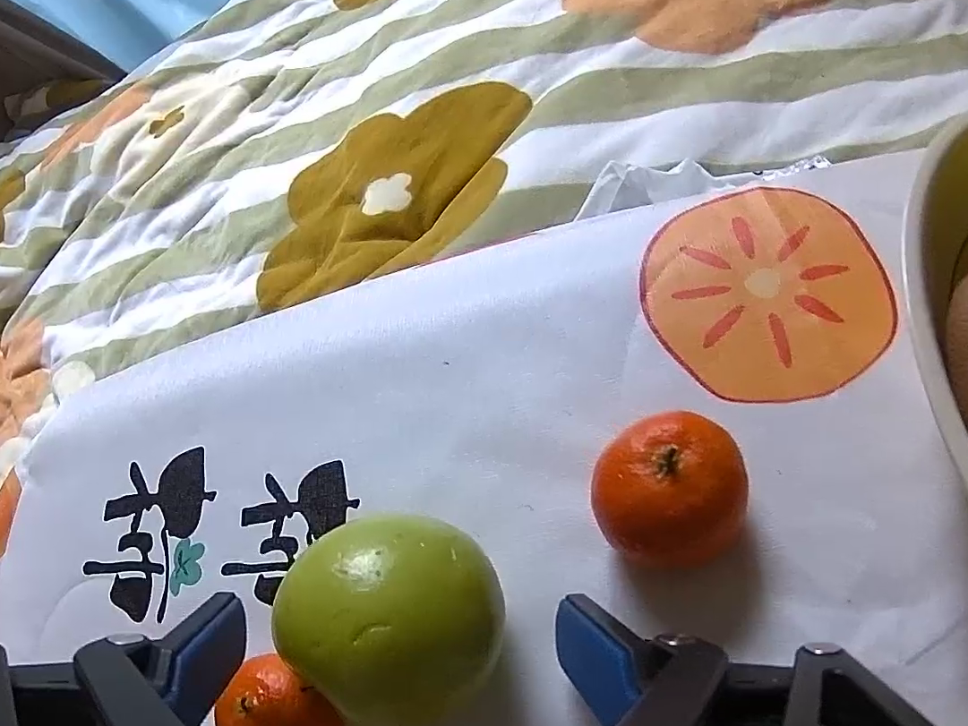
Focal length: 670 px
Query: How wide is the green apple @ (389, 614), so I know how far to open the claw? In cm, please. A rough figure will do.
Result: The green apple @ (389, 614): about 5 centimetres.
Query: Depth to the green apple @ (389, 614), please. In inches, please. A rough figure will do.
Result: About 5 inches.
